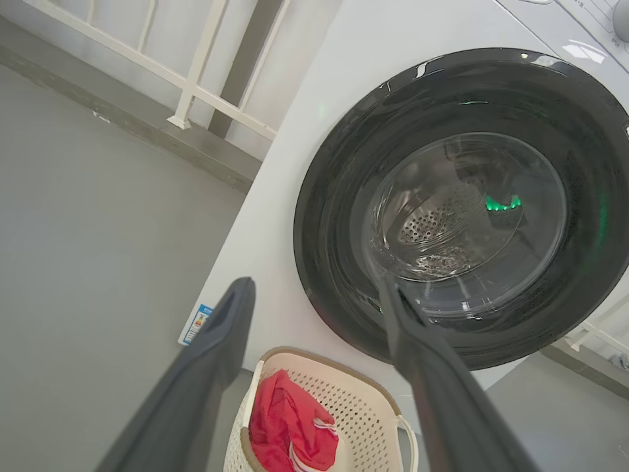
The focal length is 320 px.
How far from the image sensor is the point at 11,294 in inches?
18.83

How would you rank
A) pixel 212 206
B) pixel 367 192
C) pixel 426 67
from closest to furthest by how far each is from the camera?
pixel 426 67 < pixel 367 192 < pixel 212 206

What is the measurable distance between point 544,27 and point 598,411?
4.630 ft

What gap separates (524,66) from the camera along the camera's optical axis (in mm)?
310

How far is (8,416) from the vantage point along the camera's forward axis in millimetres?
383

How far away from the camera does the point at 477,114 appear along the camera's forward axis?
1.207 feet

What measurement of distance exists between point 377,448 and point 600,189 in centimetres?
49.6

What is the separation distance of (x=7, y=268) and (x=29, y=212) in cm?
13.8

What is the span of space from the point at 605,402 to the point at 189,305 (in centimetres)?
157.0

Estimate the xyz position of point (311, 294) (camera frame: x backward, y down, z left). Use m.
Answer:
(-0.477, 0.086, 0.004)

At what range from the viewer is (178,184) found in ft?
2.928

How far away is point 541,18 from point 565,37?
3.7cm

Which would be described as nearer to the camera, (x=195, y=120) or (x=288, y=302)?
(x=288, y=302)

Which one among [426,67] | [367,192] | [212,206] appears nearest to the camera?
[426,67]

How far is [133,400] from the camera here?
0.476 meters

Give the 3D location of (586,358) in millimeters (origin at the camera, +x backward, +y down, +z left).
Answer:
(-1220, 488, -1075)

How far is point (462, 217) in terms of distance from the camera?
479mm

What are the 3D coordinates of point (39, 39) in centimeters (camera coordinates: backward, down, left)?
(-98.2, -61.8, 86.7)

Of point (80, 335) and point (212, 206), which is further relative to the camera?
point (212, 206)

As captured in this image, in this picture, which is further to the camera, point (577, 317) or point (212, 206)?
point (212, 206)

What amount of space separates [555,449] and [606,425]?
0.416 meters

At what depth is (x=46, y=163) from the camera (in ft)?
2.280

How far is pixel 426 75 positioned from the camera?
32.3cm
